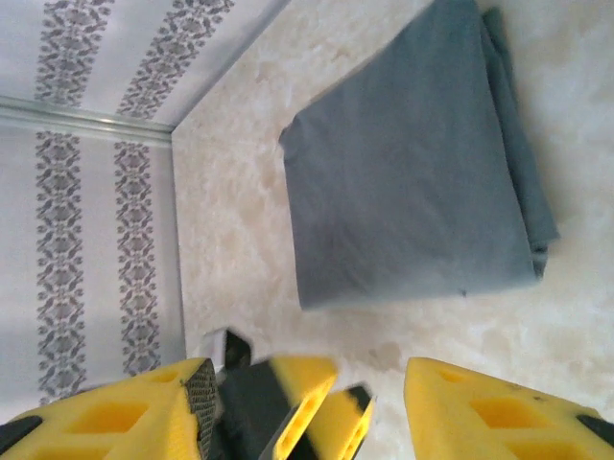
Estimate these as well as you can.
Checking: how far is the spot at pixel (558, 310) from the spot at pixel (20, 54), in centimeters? 74.1 cm
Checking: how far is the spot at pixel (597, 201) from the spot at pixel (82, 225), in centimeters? 78.3 cm
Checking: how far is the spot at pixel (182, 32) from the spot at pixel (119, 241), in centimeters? 42.2 cm
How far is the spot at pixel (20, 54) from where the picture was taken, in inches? 21.9 in
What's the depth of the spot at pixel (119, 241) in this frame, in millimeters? 755 mm
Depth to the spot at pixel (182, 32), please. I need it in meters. 0.544 m
